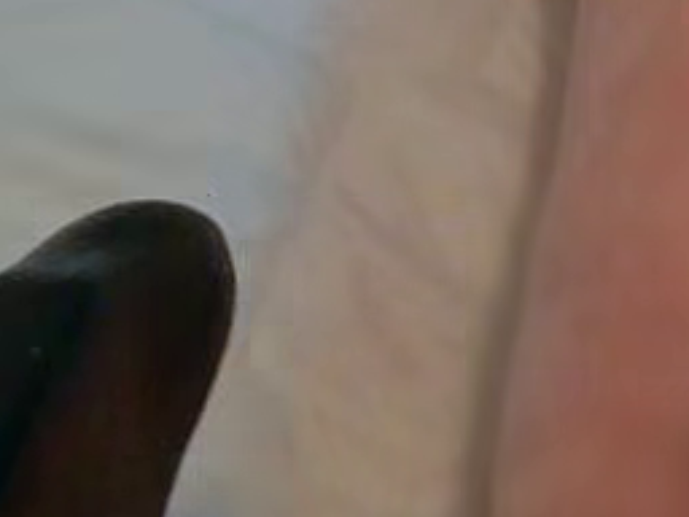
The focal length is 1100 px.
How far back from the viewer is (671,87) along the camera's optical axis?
192 millimetres

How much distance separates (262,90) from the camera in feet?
0.901

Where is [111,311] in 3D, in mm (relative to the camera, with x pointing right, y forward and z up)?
(-16, 81, -4)

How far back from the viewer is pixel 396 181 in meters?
0.266

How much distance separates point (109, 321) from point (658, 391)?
102 millimetres

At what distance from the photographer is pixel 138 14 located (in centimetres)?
27.9

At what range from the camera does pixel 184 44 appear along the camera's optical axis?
0.908 feet

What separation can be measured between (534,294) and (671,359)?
4.3cm

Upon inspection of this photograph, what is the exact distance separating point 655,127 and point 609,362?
47 mm

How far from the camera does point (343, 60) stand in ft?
0.935

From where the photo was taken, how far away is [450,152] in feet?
0.900

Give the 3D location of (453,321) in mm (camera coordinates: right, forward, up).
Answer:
(25, 247, -14)

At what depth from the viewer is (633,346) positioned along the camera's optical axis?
0.167 m

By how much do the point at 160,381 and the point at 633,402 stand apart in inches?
3.58

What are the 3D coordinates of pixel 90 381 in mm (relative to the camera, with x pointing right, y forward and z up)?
(-17, 76, -8)

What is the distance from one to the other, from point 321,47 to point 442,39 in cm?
3.5

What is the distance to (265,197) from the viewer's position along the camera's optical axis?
0.257 metres
